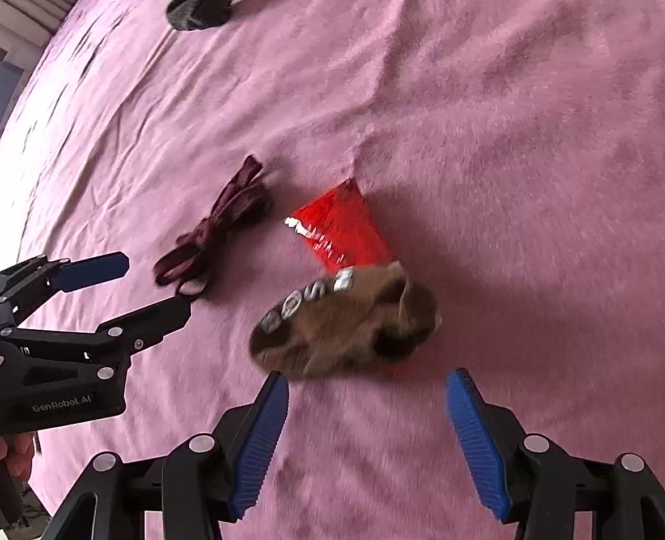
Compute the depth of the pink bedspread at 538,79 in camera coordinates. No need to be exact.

Roughly 17 cm

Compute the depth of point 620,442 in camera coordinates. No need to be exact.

Roughly 13 cm

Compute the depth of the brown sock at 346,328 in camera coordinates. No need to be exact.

Roughly 16 cm

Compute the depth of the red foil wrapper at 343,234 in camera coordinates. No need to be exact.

Roughly 18 cm

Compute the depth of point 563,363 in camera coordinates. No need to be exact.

Roughly 15 cm

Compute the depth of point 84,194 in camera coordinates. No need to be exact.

Roughly 35 cm

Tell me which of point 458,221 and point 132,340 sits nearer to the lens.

Point 132,340

